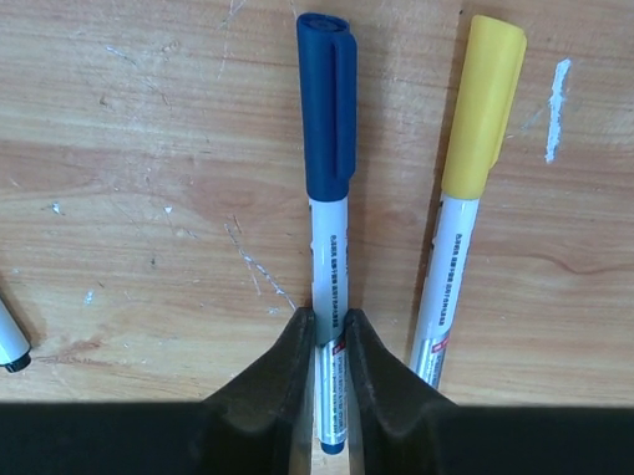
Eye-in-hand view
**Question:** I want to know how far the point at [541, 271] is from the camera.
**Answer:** Roughly 14.5 cm.

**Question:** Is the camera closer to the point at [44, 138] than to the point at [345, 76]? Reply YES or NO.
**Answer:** NO

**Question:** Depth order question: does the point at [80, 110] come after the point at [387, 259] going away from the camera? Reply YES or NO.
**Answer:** NO

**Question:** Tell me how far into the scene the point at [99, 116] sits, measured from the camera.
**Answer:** Estimated at 12.0 cm.

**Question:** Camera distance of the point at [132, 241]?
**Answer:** Around 13.7 cm.

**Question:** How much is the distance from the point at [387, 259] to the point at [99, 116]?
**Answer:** I'd say 8.5 cm.

